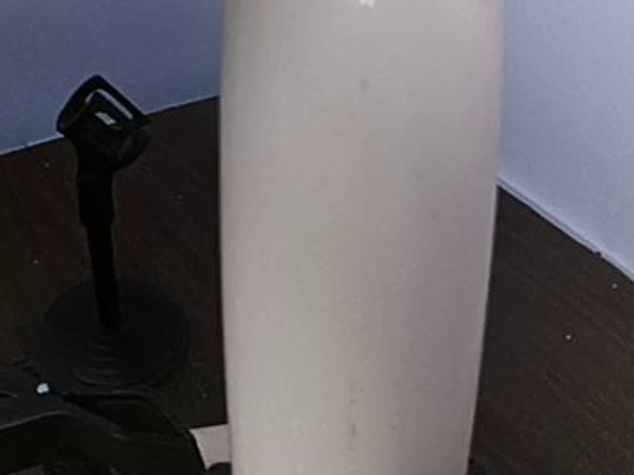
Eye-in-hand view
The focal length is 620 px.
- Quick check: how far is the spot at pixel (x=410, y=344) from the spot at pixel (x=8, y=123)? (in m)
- distance from the spot at pixel (x=410, y=344) to the spot at pixel (x=8, y=123) is roughly 0.694 m
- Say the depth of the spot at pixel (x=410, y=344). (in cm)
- The z-distance from the camera to the spot at pixel (x=410, y=344) is 6.2 cm.
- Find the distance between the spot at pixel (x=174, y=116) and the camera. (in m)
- The range from the camera to the spot at pixel (x=174, y=116) is 0.704 m.
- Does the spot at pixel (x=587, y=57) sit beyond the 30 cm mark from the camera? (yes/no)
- yes
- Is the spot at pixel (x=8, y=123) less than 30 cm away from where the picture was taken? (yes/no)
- no
